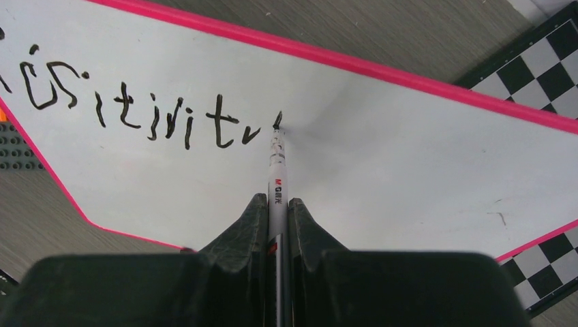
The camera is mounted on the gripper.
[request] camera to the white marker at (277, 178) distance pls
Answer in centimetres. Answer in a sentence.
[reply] The depth of the white marker at (277, 178) is 13.8 cm.
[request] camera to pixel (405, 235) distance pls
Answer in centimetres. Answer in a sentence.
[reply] The depth of pixel (405, 235) is 25.3 cm.
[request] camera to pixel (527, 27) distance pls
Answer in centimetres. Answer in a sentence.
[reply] The depth of pixel (527, 27) is 37.1 cm.
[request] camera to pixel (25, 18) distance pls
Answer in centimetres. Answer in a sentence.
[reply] The depth of pixel (25, 18) is 16.1 cm.
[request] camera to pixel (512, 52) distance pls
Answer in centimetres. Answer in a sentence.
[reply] The depth of pixel (512, 52) is 35.8 cm.
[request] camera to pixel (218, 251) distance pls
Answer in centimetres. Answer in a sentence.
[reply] The depth of pixel (218, 251) is 8.0 cm.
